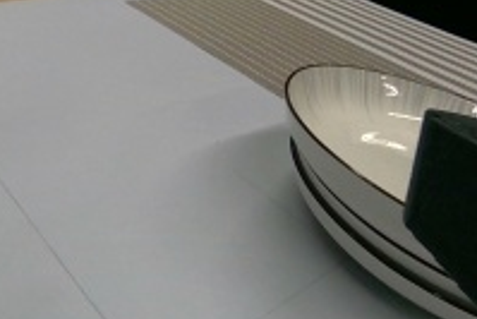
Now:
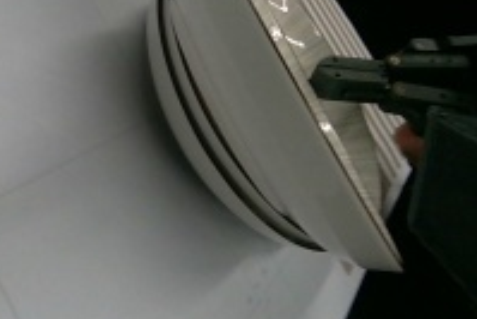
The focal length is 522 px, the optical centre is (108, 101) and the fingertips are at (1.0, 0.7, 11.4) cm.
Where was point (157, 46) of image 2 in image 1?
[305, 191]
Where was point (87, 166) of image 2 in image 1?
out of view
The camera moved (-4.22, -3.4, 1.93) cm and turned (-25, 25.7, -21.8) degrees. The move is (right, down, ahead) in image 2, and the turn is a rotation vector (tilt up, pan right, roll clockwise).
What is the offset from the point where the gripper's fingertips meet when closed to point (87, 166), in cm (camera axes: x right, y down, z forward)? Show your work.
Same point in image 1: out of view, so can't triangulate
Estimated depth: about 21.2 cm
Right of the camera = (x - centre x) * depth / focal length = (87 - 108) * 21.2 / 522 = -0.9 cm
Down from the camera = (y - centre y) * depth / focal length = (166 - 101) * 21.2 / 522 = 2.6 cm
Offset = (right, down, depth) - fingertips = (-0.9, 2.6, 21.2) - (1.0, 0.7, 11.4) = (-1.9, 1.9, 9.8) cm
Is that point where the fingertips would close? no
